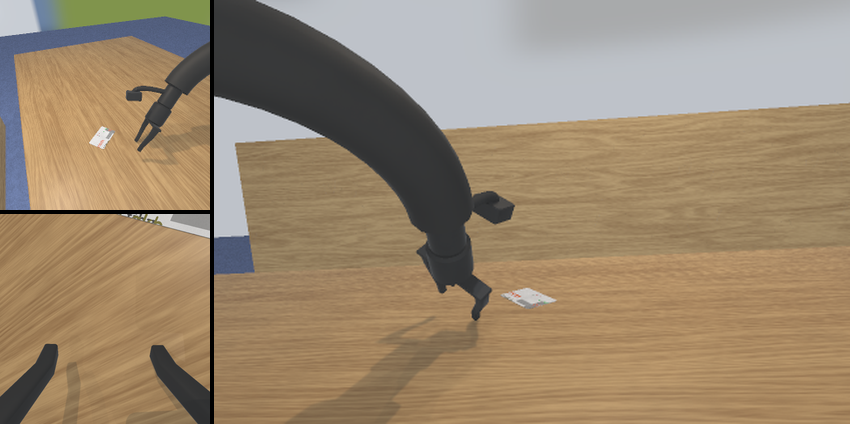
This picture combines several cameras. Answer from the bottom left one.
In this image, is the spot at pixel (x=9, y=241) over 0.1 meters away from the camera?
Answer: yep
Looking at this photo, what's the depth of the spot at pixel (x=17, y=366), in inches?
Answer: approx. 7.6 inches
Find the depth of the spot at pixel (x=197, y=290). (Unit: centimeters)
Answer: approx. 13.5 centimeters
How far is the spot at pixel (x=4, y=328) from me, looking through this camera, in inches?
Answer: approx. 7.9 inches
